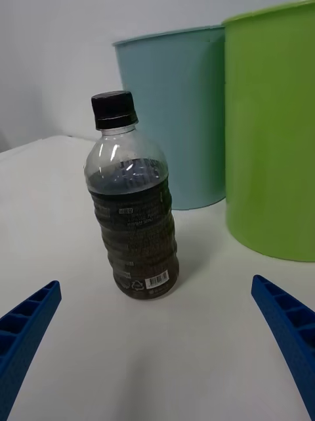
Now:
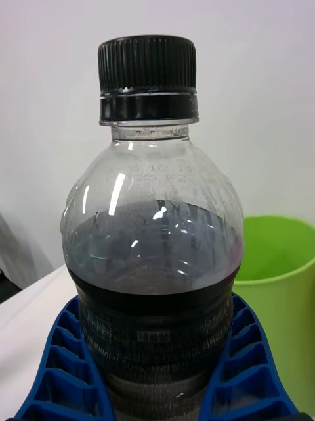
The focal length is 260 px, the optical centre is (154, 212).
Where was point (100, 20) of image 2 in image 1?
out of view
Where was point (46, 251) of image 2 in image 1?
[10, 140]
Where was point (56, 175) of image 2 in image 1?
[26, 18]
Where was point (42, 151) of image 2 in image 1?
out of view
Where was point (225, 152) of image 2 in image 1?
out of view
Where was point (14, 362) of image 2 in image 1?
out of view
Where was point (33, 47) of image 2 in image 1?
out of view
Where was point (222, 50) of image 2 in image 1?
out of view
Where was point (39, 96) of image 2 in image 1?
out of view
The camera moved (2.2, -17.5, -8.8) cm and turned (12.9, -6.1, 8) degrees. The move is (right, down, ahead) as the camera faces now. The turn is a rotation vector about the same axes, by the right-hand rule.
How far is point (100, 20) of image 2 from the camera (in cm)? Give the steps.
Match in image 1: out of view, so can't triangulate
Depth ≈ 49.1 cm
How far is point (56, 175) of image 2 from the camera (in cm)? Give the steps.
Match in image 1: (26, 18)
Lens distortion: too large to triangulate
Depth ≈ 89.8 cm
